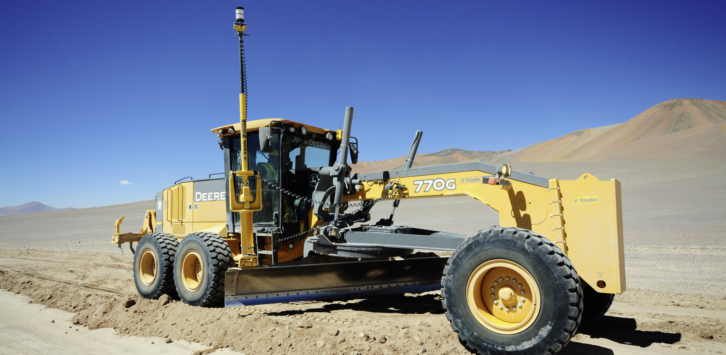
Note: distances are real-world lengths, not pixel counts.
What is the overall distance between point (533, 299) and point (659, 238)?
14739mm

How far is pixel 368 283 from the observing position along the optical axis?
745 centimetres

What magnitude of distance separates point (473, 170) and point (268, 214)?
11.3 feet

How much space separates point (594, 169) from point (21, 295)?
4639 cm

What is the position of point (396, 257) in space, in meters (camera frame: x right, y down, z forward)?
(0.59, 1.37, 8.17)

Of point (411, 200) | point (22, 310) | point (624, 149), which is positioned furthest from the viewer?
point (624, 149)

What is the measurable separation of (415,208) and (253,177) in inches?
1152

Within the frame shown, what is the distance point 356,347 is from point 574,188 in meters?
2.69

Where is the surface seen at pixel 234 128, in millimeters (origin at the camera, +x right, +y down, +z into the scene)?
(-2119, -811, 7781)

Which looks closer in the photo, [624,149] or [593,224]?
[593,224]

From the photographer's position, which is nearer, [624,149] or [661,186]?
[661,186]

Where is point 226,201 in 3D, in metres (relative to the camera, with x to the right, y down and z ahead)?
(-2.29, 0.40, 7.95)

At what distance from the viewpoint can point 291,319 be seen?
21.0ft

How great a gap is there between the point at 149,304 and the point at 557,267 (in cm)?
580

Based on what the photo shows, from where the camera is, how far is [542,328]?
13.0 feet

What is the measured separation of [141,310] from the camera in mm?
6730

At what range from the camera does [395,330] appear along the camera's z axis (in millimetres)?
5305

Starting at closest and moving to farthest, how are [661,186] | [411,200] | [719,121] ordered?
[661,186]
[411,200]
[719,121]

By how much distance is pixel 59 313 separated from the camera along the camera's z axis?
288 inches

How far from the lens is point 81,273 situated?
11.6m

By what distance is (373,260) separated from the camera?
24.7 ft

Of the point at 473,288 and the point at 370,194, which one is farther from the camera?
the point at 370,194

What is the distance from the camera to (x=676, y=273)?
1008cm
